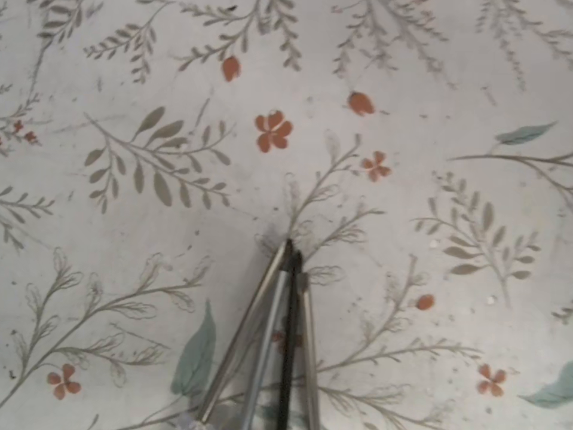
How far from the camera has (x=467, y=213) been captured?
17.4cm

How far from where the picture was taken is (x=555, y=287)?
0.560 feet

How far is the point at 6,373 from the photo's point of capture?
144 millimetres

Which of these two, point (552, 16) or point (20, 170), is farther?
point (552, 16)

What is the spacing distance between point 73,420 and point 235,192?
0.10 metres

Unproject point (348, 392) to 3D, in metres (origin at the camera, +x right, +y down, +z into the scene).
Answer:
(0.024, 0.065, 0.154)

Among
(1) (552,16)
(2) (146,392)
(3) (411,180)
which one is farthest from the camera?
(1) (552,16)

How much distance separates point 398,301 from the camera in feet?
0.54

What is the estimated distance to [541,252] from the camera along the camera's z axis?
173 millimetres

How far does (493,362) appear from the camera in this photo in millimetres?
162

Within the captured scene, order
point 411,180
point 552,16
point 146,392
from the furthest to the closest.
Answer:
1. point 552,16
2. point 411,180
3. point 146,392

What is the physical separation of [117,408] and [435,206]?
0.487ft

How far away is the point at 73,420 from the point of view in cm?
14.3

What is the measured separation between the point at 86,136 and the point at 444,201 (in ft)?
0.50

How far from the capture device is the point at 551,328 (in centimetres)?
16.7

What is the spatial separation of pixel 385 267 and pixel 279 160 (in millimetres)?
60

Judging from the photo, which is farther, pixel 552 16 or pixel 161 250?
pixel 552 16

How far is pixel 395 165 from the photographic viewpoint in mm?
175

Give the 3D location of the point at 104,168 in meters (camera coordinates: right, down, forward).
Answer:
(-0.075, -0.017, 0.164)

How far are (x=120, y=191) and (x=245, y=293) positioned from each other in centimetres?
6.4

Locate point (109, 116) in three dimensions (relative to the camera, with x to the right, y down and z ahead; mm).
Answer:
(-74, -37, 168)

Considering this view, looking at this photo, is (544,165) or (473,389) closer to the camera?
(473,389)

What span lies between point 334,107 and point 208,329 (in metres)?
0.10
